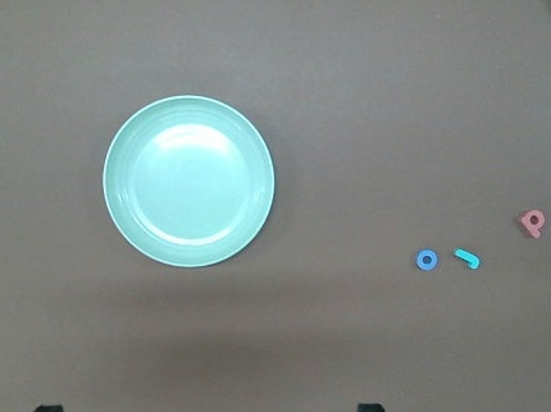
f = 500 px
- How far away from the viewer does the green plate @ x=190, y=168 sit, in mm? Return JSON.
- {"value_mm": 590}
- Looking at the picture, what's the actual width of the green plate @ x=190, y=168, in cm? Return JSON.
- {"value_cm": 19.6}
